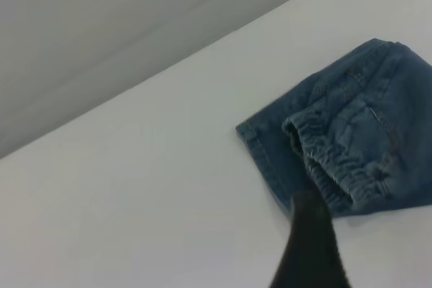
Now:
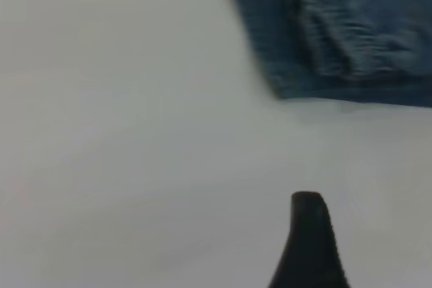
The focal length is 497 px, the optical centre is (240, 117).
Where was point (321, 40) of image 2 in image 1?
[323, 179]
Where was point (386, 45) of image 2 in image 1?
[373, 176]
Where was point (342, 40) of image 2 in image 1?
[338, 180]
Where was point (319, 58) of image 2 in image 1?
[324, 194]
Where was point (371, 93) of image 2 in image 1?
[373, 208]
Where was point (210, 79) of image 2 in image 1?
[242, 220]
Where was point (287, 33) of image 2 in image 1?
[294, 167]
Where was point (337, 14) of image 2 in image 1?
[330, 154]
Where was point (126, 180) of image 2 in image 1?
out of view
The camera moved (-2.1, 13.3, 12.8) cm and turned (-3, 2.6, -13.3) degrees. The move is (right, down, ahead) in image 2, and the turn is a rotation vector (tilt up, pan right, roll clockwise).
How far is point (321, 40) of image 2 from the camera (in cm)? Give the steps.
Same point in image 1: (323, 179)
Lens distortion: small
Corrected for the turn = (323, 179) rotated by (3, -2.6, 13.3) degrees = (286, 167)
Shift in y = 167 - 40 = 127 px
Pixels from centre = 167 - 117 = 50 px
Depth = (focal length * move down - pixels from centre * move ahead) / shift = (497 * 13.3 - 50 * 12.8) / 127 = (6610.1 - 640) / 127 = 5970.1 / 127 = 47.0 cm
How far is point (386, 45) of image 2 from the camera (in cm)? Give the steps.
Same point in image 1: (373, 176)
Lens distortion: small
Corrected for the turn = (373, 176) rotated by (3, -2.6, 13.3) degrees = (335, 175)
Shift in y = 175 - 45 = 130 px
Pixels from centre = 175 - 117 = 58 px
Depth = (focal length * move down - pixels from centre * move ahead) / shift = (497 * 13.3 - 58 * 12.8) / 130 = (6610.1 - 742.4) / 130 = 5867.7 / 130 = 45.1 cm
